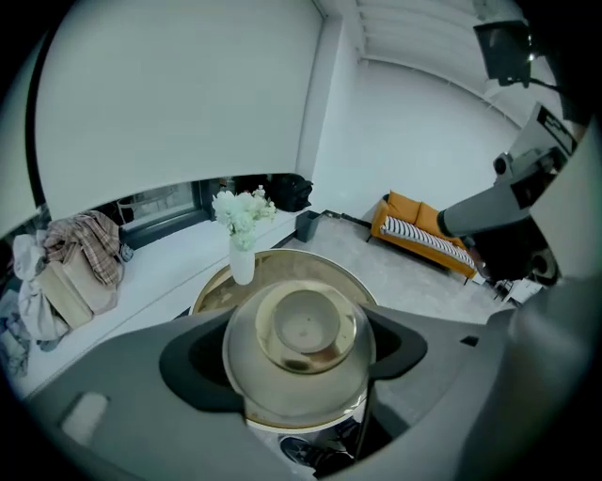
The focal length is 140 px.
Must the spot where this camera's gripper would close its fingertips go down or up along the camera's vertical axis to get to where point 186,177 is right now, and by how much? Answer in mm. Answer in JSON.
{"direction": "up", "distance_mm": 353}

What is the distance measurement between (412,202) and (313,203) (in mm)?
1465

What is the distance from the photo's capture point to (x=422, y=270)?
4.850 feet

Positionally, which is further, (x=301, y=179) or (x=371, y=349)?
(x=301, y=179)

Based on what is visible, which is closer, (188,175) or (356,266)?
(188,175)

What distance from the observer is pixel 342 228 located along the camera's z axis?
210.8 centimetres

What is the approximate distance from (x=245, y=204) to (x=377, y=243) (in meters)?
2.02

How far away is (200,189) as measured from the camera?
76.6 centimetres

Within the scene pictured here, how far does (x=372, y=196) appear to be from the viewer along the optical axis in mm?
2103

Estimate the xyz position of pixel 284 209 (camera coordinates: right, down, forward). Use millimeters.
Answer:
(-129, -251, 1224)

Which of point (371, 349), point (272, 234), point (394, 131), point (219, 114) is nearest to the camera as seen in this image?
point (371, 349)

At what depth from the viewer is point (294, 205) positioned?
1224 millimetres

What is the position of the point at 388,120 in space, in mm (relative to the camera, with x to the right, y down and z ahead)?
(1305, -1710, 1520)

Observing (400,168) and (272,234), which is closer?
(272,234)

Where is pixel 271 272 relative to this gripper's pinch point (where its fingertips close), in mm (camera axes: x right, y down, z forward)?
(-139, 112, 541)

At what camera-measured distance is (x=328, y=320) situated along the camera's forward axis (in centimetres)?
7.0

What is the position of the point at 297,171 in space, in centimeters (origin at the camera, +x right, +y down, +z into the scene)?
(-1.7, -69.4, 140.9)

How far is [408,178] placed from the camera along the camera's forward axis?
1759 mm

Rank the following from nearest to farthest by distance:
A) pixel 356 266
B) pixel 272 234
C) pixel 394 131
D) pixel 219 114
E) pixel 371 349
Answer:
1. pixel 371 349
2. pixel 219 114
3. pixel 272 234
4. pixel 356 266
5. pixel 394 131

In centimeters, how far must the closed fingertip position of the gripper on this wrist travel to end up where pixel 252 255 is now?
32.7

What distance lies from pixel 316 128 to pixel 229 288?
1.47m

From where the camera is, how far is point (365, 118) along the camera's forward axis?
163.5cm

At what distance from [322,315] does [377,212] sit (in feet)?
6.61

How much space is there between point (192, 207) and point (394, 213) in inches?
91.05

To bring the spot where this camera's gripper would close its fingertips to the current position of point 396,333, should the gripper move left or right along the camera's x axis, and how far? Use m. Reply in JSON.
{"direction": "right", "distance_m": 0.040}

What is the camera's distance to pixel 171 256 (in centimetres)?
53.9

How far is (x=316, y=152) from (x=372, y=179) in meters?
1.21
